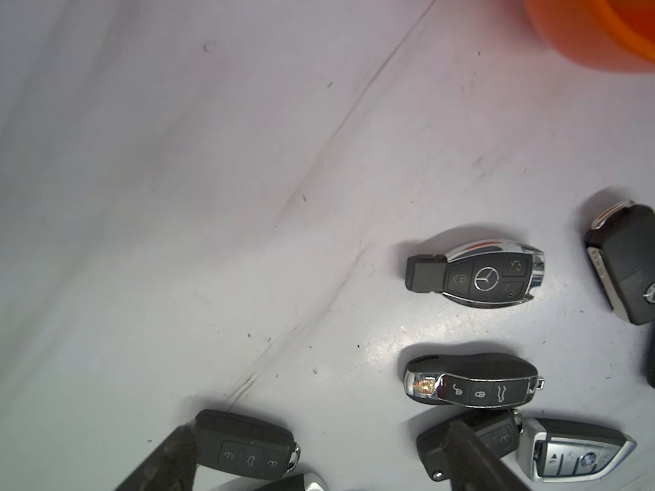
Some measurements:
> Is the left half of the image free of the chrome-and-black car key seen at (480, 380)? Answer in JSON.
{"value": "yes"}
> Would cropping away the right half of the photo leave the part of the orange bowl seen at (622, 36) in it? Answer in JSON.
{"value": "no"}
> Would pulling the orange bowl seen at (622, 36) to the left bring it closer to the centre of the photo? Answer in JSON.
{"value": "yes"}
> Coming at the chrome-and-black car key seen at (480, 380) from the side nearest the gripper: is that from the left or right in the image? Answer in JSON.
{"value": "left"}
